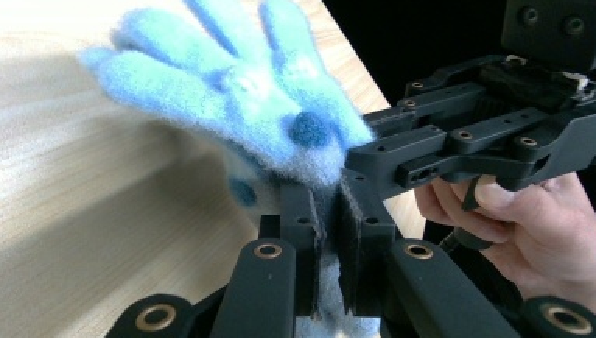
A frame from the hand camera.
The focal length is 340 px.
| depth at the spot at pixel (483, 190) (centimeters) | 15.4 |
| depth at the spot at pixel (195, 95) (centimeters) | 8.0 |
| depth at the spot at pixel (288, 63) (centimeters) | 9.6 |
| depth at the spot at pixel (394, 323) (centimeters) | 6.7 |
| depth at the spot at pixel (500, 242) (centimeters) | 19.7 |
